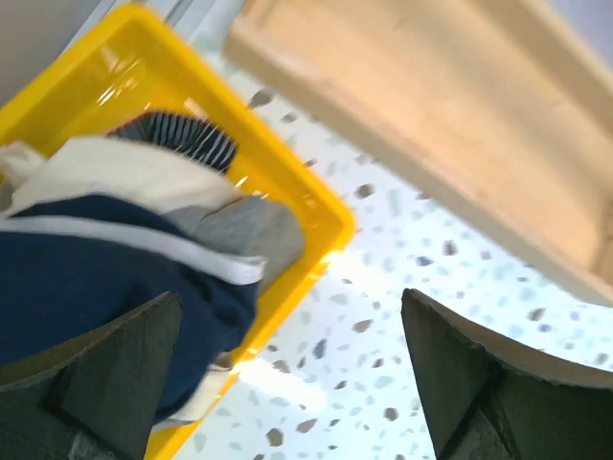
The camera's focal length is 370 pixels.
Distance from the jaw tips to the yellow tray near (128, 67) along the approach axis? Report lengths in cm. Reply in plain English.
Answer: The yellow tray near (128, 67) is 22.1 cm ahead.
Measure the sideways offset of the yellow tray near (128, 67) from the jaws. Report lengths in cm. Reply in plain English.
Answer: Roughly 14.0 cm left.
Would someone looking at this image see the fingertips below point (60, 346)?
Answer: No.
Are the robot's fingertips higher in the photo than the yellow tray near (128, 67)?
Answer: No.
